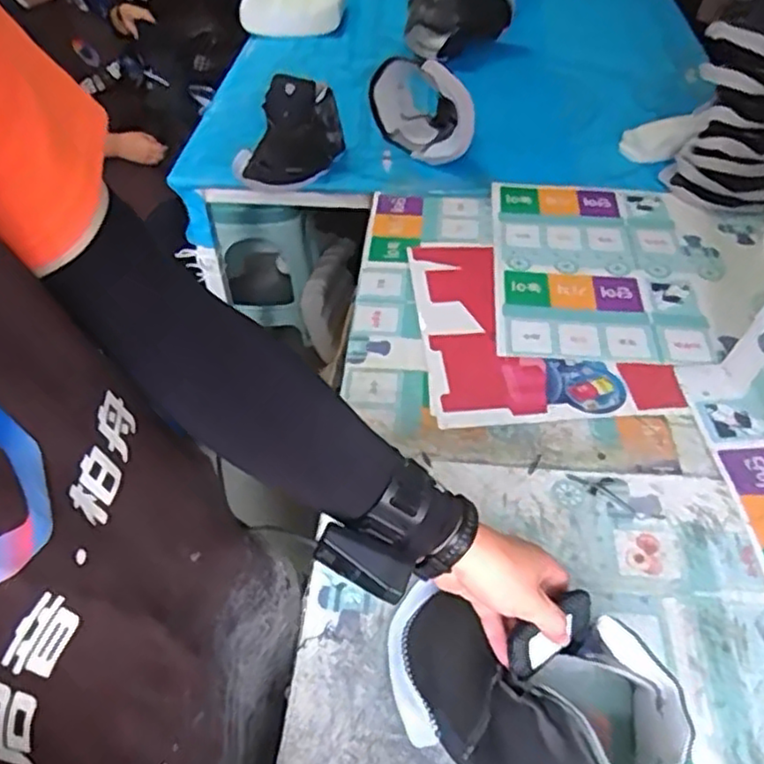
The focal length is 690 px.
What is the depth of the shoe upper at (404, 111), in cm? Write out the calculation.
Opposite edges: (428, 59), (428, 164)
True span ≈ 20.9 cm
Apparent span = 164 − 59 = 105 px
Distance = focal length × true span ÷ apparent span = 690 × 20.9 ÷ 105 = 137.3 cm
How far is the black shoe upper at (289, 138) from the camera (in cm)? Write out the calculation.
Opposite edges: (287, 74), (287, 188)
True span ≈ 22.0 cm
Apparent span = 188 − 74 = 114 px
Distance = focal length × true span ÷ apparent span = 690 × 22.0 ÷ 114 = 133.2 cm
